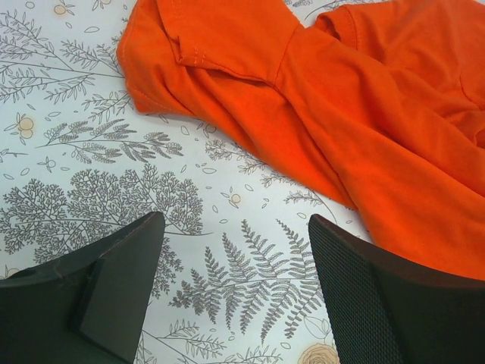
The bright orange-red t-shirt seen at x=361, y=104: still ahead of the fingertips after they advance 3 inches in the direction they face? yep
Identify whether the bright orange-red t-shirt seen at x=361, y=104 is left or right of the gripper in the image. right
